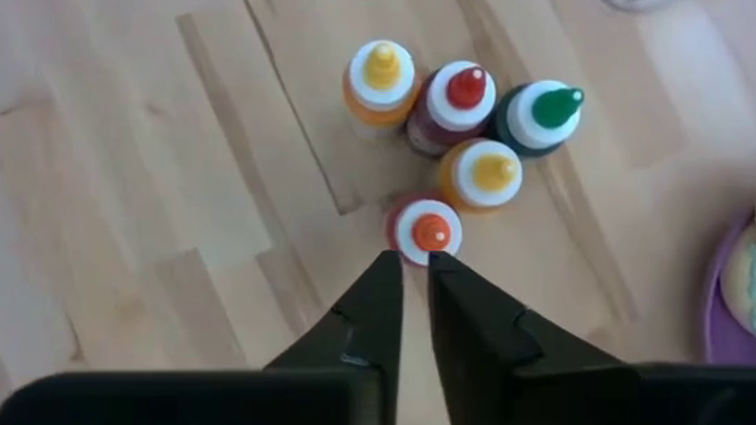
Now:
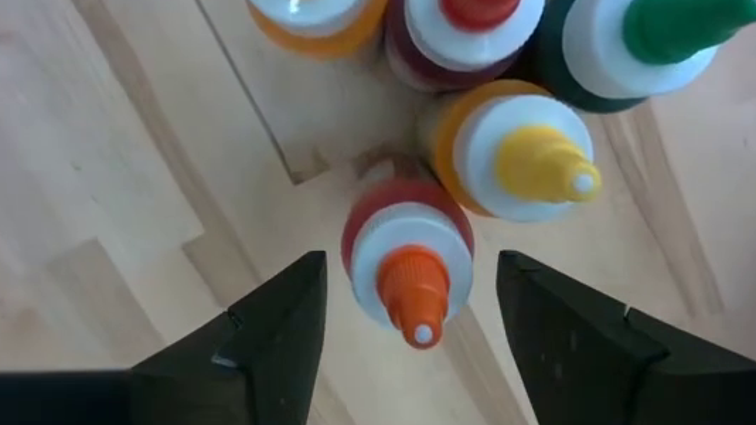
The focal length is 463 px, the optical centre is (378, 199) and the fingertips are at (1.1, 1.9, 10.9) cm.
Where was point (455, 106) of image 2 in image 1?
[452, 153]
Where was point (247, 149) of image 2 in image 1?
[309, 190]
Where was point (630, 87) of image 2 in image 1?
[540, 141]
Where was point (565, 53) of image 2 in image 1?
[508, 123]
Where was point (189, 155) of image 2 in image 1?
[269, 192]
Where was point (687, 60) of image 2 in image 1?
[562, 126]
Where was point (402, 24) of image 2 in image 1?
[425, 107]
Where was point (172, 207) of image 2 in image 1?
[251, 228]
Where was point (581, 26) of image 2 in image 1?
[514, 110]
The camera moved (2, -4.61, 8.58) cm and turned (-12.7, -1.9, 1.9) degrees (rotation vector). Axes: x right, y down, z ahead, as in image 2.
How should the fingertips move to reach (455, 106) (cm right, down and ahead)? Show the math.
Same point in image 1: (452, 153)
Lens distortion: small
With the camera's turn undone = (452, 153) rotated by (12.7, 1.9, -1.9) degrees = (469, 42)
Shift in y = 42 - 106 = -64 px
Pixels from centre = 42 - 199 = -157 px
Depth = (focal length * move down - pixels from centre * move ahead) / shift = (463 * (-4.61) - (-157) * 8.58) / (-64) = (-2134.43 - (-1347.06)) / (-64) = -787.37 / (-64) = 12.3 cm
Right of the camera = (x - centre x) * depth / focal length = (455 - 378) * 12.3 / 463 = 2.0 cm
Down from the camera = (y - centre y) * depth / focal length = (106 - 199) * 12.3 / 463 = -2.5 cm
Offset = (right, down, depth) - fingertips = (2.0, -2.5, 12.3) - (1.1, 1.9, 10.9) = (0.9, -4.4, 1.4) cm
Would closing now pinch that exact spot? no
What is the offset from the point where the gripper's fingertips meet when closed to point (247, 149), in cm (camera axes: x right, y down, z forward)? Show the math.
Same point in image 1: (309, 190)
Lens distortion: small
With the camera's turn undone = (309, 190) rotated by (12.7, 1.9, -1.9) degrees = (321, 88)
Shift in x = 321 - 247 = 74 px
Pixels from centre = 321 - 378 = -57 px
Depth = (focal length * move right - pixels from centre * move ahead) / shift = (463 * 2 - (-57) * 8.58) / 74 = (926 - (-489.06)) / 74 = 1415.06 / 74 = 19.1 cm
Right of the camera = (x - centre x) * depth / focal length = (247 - 378) * 19.1 / 463 = -5.4 cm
Down from the camera = (y - centre y) * depth / focal length = (149 - 199) * 19.1 / 463 = -2.1 cm
Offset = (right, down, depth) - fingertips = (-5.4, -2.1, 19.1) - (1.1, 1.9, 10.9) = (-6.5, -4.0, 8.2) cm
Would closing now pinch that exact spot? no
